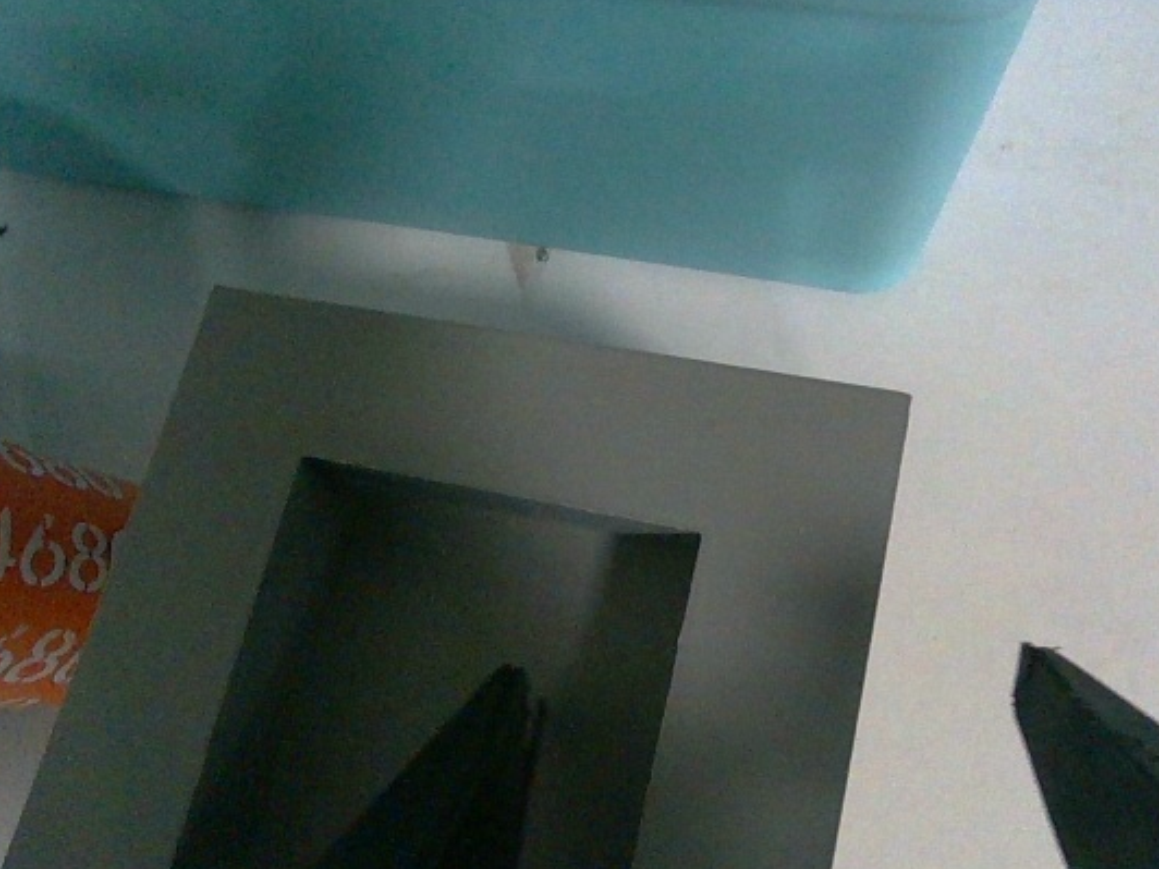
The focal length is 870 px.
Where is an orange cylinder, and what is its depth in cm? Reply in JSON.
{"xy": [33, 582], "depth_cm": 13.8}
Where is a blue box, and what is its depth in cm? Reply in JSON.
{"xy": [515, 103], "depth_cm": 13.6}
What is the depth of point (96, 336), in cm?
21.2
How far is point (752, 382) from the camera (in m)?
0.10
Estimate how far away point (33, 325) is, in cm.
21.5
